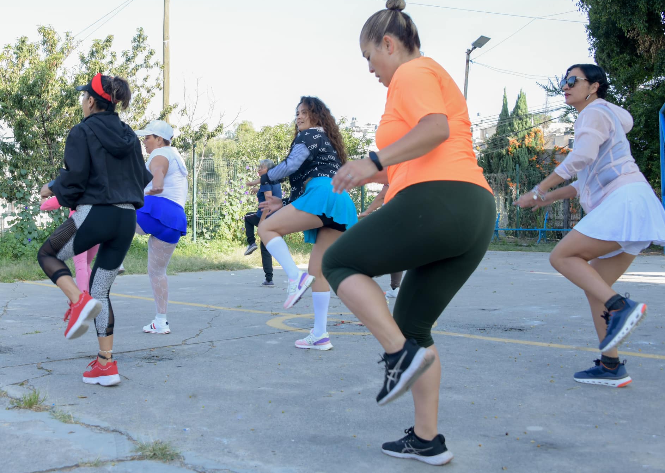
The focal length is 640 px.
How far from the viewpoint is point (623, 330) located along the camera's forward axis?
10.6 feet

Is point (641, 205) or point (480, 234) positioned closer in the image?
point (480, 234)

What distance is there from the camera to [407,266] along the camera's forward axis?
7.66 feet

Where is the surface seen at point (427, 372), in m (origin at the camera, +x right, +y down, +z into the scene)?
(0.36, 0.51, 2.43)

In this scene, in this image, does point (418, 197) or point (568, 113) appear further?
point (568, 113)

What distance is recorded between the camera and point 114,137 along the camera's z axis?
140 inches

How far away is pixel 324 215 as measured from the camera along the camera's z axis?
448 centimetres

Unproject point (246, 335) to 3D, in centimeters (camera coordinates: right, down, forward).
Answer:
(-67, 78, 503)

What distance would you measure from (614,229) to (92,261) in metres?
3.74

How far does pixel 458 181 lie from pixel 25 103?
13625mm

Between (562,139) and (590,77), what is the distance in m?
63.6

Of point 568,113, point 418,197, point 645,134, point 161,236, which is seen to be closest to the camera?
point 418,197

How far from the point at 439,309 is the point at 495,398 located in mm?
1065

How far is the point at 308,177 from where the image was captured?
15.1 ft

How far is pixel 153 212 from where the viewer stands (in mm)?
4925

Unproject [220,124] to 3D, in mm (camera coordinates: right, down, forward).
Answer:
(-3224, -3225, 18384)

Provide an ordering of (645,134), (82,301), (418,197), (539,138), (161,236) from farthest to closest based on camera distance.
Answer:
1. (539,138)
2. (645,134)
3. (161,236)
4. (82,301)
5. (418,197)

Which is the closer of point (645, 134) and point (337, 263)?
point (337, 263)

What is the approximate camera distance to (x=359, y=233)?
2.36 meters

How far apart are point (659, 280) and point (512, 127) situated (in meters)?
31.3

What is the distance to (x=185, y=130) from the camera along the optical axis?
1765cm

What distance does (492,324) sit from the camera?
5.65m

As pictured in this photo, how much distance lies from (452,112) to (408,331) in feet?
2.85
